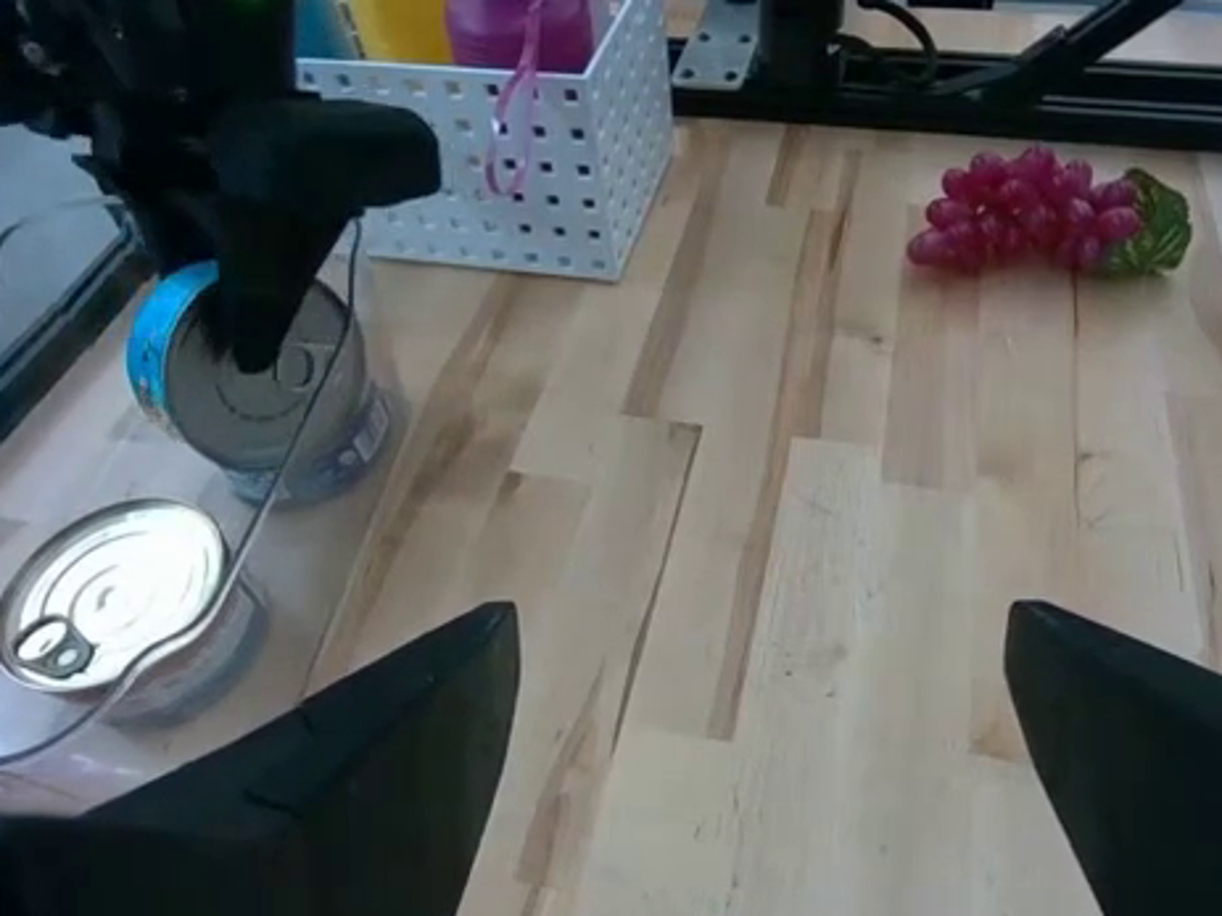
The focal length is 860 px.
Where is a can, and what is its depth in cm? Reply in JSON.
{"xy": [117, 595], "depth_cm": 32.9}
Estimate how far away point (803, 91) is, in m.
0.574
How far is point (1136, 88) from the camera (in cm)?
55.9
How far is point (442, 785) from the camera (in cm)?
8.1
